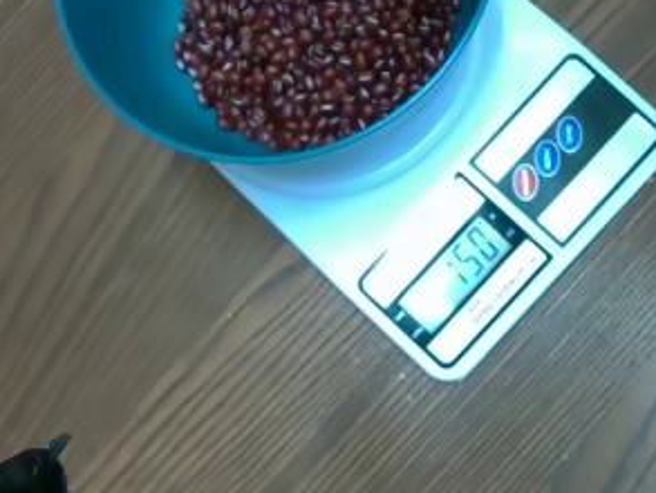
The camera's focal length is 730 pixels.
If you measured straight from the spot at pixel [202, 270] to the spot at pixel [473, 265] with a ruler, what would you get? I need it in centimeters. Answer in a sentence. The distance is about 13.4 centimeters.
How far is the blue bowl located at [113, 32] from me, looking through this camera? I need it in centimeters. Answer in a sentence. The blue bowl located at [113, 32] sits about 30.4 centimeters away.
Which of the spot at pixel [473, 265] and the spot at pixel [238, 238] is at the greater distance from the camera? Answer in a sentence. That's the spot at pixel [238, 238].
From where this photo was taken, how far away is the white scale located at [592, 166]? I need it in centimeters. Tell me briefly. Around 30.6 centimeters.
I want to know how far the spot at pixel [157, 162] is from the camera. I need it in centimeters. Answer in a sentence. Its depth is about 38.0 centimeters.
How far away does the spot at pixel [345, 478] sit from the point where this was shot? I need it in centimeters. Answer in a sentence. The camera is 33.4 centimeters from the spot at pixel [345, 478].
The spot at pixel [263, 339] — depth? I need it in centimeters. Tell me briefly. Maybe 35.3 centimeters.
